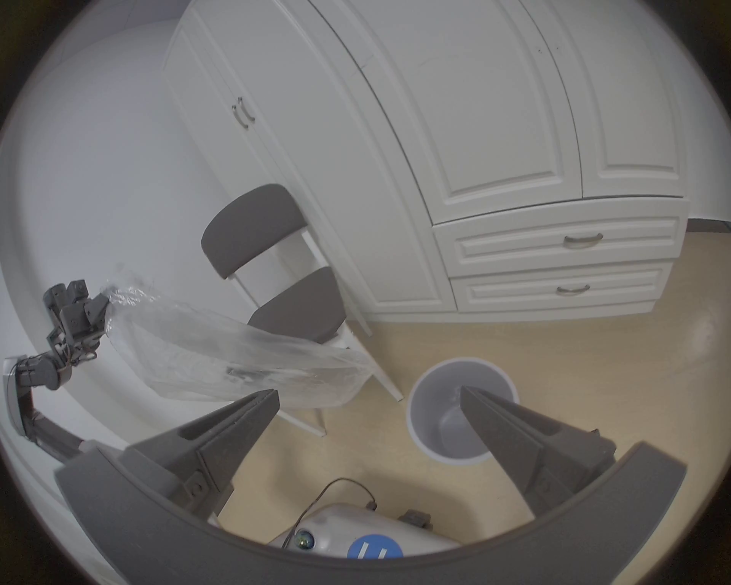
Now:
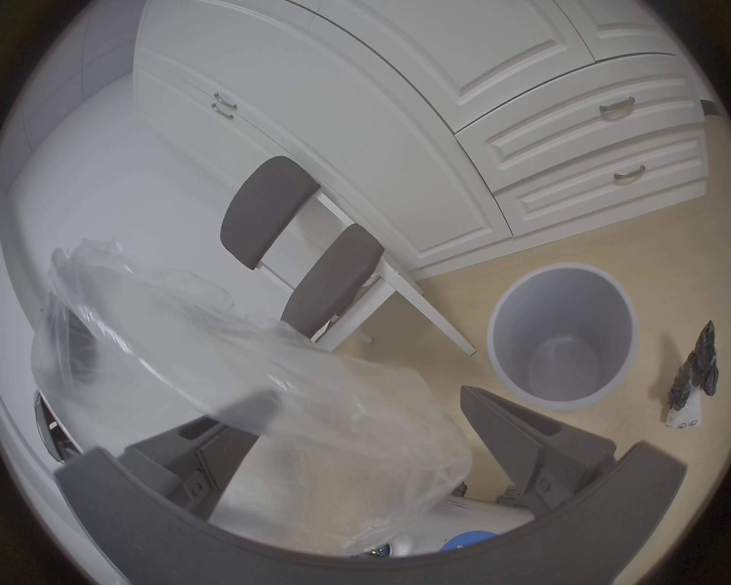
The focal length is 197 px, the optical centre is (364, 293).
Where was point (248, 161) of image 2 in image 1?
[247, 172]
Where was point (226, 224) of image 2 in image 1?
[211, 230]
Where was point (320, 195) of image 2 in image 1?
[304, 232]
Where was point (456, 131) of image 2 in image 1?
[435, 224]
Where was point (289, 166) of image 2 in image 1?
[285, 197]
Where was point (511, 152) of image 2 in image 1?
[474, 253]
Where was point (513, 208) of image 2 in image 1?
[463, 291]
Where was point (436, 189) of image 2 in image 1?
[405, 260]
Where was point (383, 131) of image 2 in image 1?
[376, 201]
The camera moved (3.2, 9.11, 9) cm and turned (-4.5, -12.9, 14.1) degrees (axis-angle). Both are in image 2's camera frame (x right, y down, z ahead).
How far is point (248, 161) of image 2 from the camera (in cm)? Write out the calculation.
Match in image 1: (247, 172)
Lens distortion: too large to triangulate
Depth by eye ≈ 60.7 cm
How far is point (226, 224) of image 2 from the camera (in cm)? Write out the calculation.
Match in image 1: (211, 230)
Lens distortion: too large to triangulate
Depth by eye ≈ 57.3 cm
